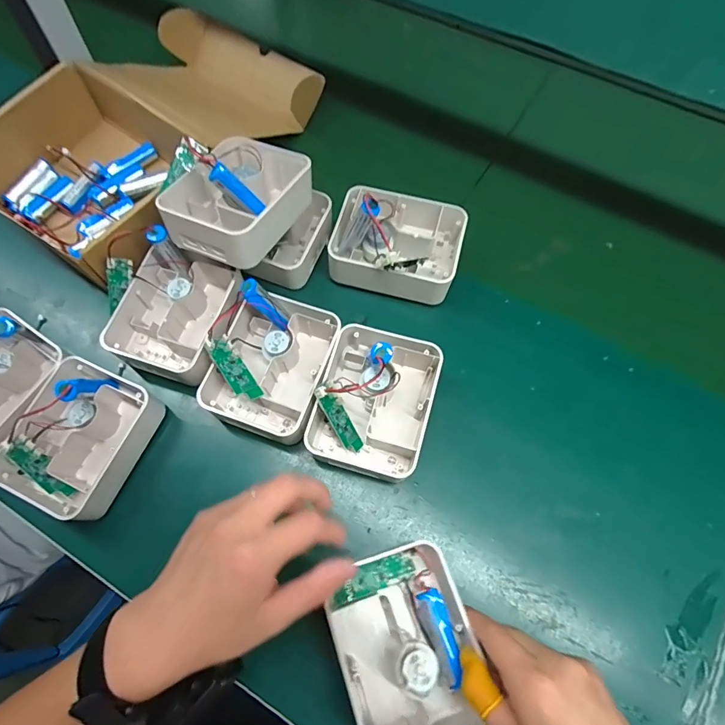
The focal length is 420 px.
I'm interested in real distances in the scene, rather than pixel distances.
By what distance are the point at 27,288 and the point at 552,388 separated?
1.883ft

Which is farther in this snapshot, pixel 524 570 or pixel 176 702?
pixel 524 570

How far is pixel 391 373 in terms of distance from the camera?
379 millimetres

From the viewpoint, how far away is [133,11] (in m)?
0.534

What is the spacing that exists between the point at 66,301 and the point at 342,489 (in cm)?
36.0

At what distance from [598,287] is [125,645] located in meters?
0.527

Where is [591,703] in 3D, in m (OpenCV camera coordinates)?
(0.139, 0.208, 0.239)

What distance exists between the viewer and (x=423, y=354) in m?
0.392

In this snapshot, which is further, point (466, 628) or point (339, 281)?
point (339, 281)

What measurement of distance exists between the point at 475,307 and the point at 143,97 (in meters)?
0.499

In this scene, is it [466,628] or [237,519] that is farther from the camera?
[466,628]

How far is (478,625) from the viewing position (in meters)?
0.288

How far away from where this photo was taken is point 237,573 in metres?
0.221

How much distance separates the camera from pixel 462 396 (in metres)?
0.418

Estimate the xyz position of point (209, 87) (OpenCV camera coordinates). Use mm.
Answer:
(-217, -380, 625)

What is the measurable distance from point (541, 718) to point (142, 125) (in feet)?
2.449

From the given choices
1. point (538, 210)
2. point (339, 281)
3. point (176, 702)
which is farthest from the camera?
point (538, 210)

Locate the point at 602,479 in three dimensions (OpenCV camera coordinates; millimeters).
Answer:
(217, 110, 384)

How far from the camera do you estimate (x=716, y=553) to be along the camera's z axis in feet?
1.171

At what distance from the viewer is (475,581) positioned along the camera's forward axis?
1.132 ft

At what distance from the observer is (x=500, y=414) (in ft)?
1.342

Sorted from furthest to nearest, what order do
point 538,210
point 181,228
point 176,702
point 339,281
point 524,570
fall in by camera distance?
point 538,210 → point 339,281 → point 181,228 → point 524,570 → point 176,702

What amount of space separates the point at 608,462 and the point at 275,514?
0.314m
